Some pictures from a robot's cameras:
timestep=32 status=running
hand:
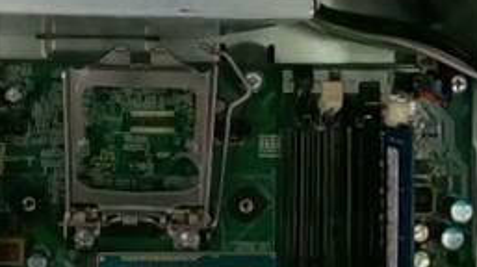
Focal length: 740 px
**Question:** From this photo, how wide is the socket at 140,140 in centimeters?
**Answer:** 5.0 centimeters.

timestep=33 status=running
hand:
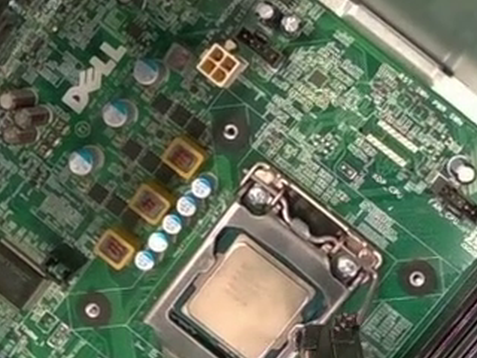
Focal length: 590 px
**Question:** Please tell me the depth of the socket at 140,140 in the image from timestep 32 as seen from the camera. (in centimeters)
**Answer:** 25.6 centimeters.

